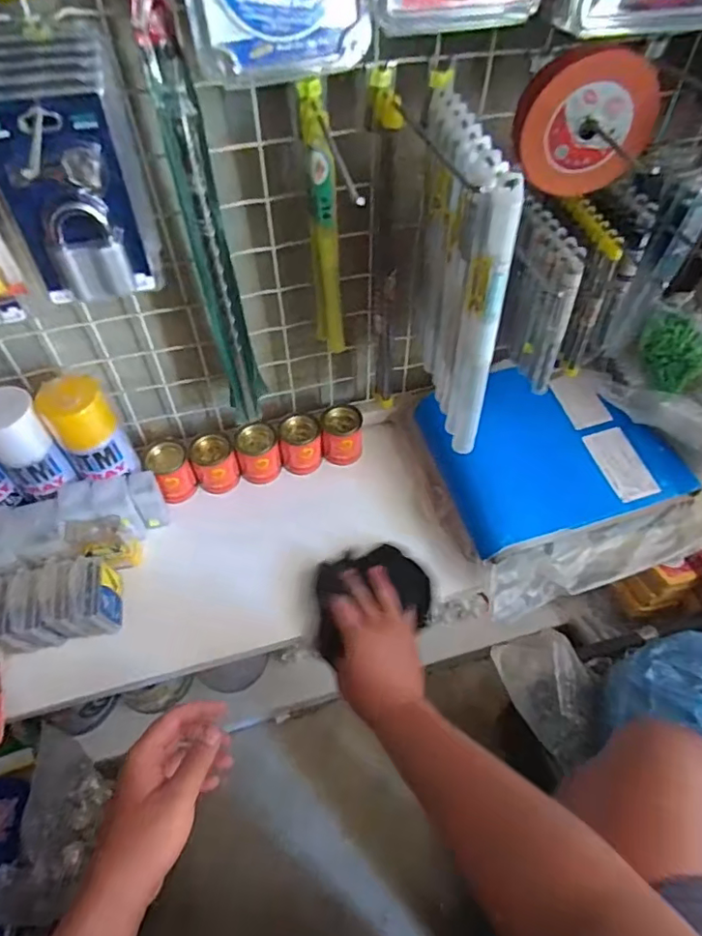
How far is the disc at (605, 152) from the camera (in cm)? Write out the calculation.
Endpoints: (585, 44), (585, 194)
Actual size ≈ 12.3 cm
Size in pixels = 194 - 44 = 150 px
Focal length ≈ 550 px
Depth = focal length × actual size / size in pixels = 550 × 12.3 / 150 = 45.1 cm
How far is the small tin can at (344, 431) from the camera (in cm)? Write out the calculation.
Endpoints: (341, 404), (341, 466)
Actual size ≈ 8.3 cm
Size in pixels = 466 - 404 = 62 px
Depth = focal length × actual size / size in pixels = 550 × 8.3 / 62 = 73.6 cm
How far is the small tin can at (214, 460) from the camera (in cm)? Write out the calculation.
Endpoints: (204, 435), (225, 493)
Actual size ≈ 8.1 cm
Size in pixels = √((225 - 204)² + (493 - 435)²) = 62 px
Depth = focal length × actual size / size in pixels = 550 × 8.1 / 62 = 71.9 cm
